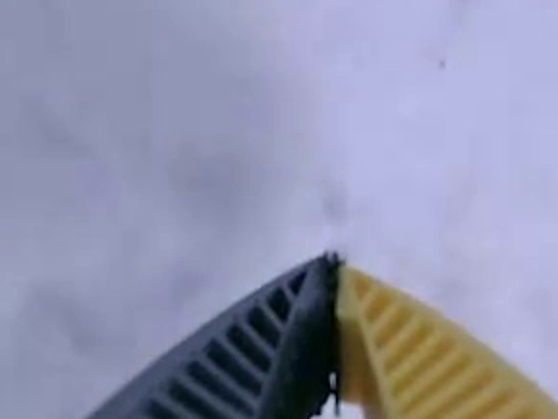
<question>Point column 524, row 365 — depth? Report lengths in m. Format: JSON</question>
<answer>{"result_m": 0.145}</answer>
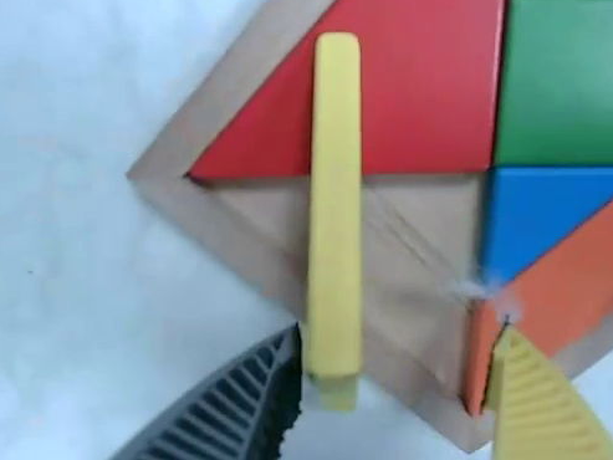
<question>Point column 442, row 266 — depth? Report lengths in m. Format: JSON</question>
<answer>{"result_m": 0.143}</answer>
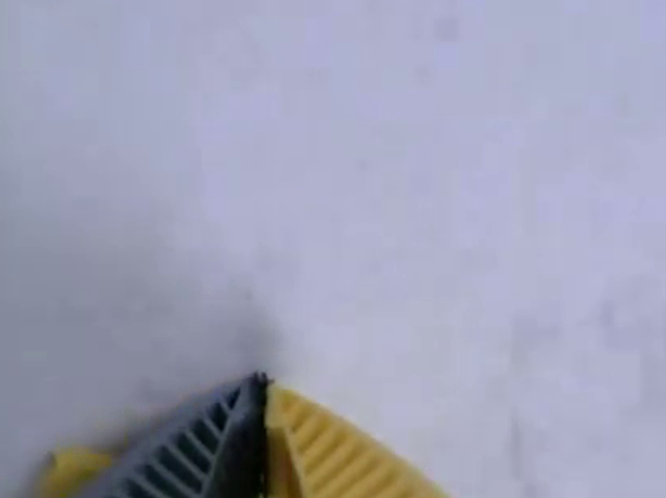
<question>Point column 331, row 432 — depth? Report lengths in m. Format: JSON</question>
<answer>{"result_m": 0.110}</answer>
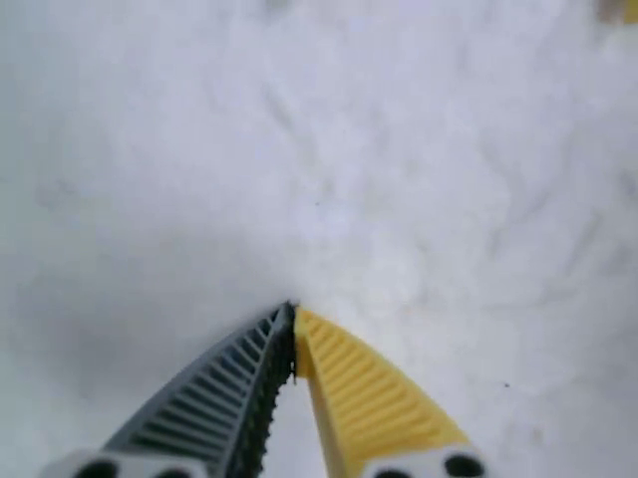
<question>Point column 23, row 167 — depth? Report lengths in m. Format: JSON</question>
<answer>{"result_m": 0.115}</answer>
